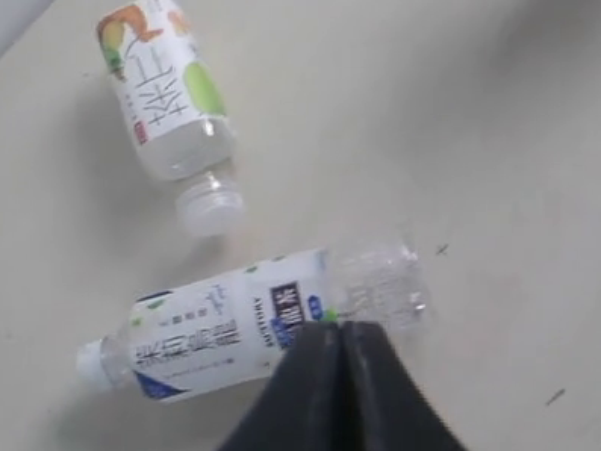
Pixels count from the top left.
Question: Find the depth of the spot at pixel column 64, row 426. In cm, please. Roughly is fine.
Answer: about 49 cm

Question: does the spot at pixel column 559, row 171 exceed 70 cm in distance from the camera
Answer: no

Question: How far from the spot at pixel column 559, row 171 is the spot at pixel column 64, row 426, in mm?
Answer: about 348 mm

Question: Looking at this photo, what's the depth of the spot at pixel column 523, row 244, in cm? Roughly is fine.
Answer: about 45 cm

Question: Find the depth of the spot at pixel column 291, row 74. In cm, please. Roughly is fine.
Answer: about 53 cm

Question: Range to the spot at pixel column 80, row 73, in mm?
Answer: about 579 mm

